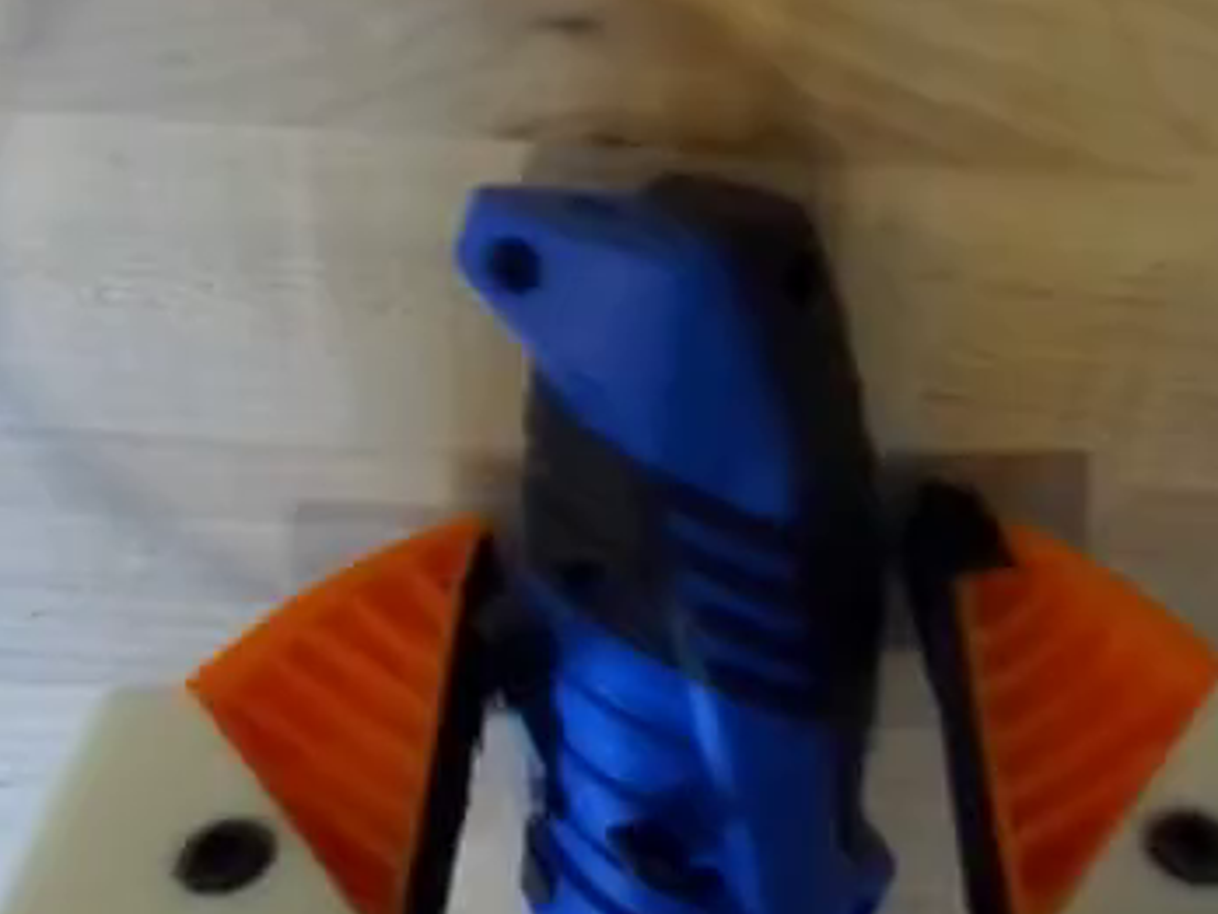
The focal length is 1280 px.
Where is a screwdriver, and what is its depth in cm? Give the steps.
Pixel: (680, 590)
Endpoints: (496, 609), (880, 573)
Apparent size = sqrt((880 - 496)^2 + (609 - 573)^2) = 386 px
Actual size ≈ 5.7 cm
Distance from the camera = focal length * actual size / apparent size = 1280 * 5.7 / 386 = 18.9 cm
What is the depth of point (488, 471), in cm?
20.0
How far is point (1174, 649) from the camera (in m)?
0.171
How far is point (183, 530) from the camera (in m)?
0.204
